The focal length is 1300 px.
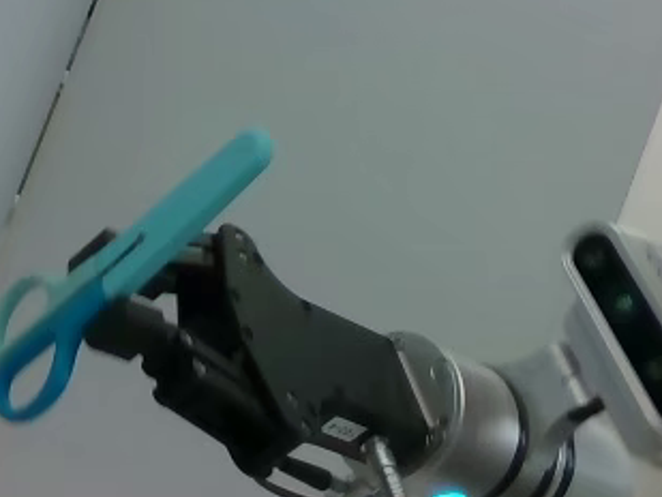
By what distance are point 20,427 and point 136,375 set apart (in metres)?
0.090

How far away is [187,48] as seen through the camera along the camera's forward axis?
0.920 m

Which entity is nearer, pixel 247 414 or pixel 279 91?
pixel 247 414

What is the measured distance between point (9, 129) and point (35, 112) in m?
0.037

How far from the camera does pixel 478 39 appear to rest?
2.935ft

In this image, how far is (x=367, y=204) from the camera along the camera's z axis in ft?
2.937

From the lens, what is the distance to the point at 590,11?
0.886 meters

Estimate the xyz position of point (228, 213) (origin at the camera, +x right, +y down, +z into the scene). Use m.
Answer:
(-0.071, -0.024, 0.907)

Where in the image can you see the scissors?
[127, 270]

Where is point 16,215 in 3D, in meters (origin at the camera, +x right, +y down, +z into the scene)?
(-0.226, -0.023, 0.922)

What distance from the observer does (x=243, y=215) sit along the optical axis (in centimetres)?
90.7

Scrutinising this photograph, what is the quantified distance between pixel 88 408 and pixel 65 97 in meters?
0.223

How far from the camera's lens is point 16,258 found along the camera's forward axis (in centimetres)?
91.9

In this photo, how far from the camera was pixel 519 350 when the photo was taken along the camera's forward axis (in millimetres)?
876

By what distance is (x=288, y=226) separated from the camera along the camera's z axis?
2.954ft

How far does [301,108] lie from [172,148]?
0.313ft
